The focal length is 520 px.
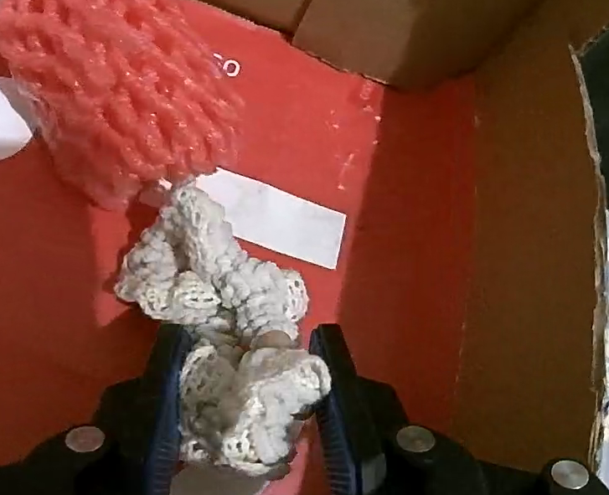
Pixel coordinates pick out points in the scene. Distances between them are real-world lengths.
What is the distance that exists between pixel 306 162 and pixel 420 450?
0.378 ft

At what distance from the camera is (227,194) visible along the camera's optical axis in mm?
159

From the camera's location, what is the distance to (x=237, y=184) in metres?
0.162

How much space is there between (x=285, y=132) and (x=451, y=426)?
109mm

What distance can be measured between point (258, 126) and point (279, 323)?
80mm

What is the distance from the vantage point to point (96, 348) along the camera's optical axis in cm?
12.9

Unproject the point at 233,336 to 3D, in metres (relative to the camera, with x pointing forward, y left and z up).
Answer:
(0.117, 0.016, -0.020)

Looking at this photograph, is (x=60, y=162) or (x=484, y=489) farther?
(x=60, y=162)

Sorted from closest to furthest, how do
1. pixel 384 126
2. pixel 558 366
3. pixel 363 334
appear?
pixel 558 366, pixel 363 334, pixel 384 126

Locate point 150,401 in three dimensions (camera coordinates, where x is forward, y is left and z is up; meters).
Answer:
(0.088, 0.027, -0.028)

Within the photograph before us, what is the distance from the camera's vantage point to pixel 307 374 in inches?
3.77

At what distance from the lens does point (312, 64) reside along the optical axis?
18.8 centimetres

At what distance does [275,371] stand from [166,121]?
63 mm

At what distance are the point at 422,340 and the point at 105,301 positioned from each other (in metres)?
0.090

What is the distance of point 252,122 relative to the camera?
17.1 cm

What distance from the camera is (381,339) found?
15.2 cm

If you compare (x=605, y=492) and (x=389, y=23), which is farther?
(x=389, y=23)

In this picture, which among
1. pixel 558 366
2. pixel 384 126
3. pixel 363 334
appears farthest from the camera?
pixel 384 126

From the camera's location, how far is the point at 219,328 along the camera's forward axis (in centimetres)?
11.8

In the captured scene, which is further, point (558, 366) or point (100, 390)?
point (100, 390)

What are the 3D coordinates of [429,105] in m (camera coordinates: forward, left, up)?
(0.188, -0.048, 0.053)

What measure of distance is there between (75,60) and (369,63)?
0.116m

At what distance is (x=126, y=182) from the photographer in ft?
0.415
